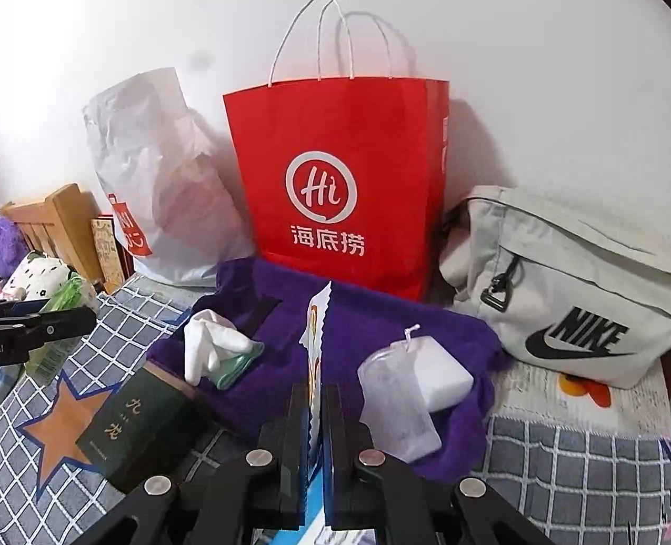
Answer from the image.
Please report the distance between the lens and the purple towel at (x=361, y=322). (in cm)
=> It's roughly 38.2 centimeters from the lens.
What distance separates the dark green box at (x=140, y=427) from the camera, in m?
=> The dark green box at (x=140, y=427) sits about 0.217 meters away.
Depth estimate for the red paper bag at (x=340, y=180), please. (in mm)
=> Estimated at 328 millimeters.
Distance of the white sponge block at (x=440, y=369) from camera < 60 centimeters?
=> yes
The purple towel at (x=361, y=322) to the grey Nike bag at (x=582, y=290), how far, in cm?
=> ~25.5 centimeters
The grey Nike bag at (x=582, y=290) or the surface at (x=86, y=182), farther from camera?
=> The surface at (x=86, y=182) is further away.
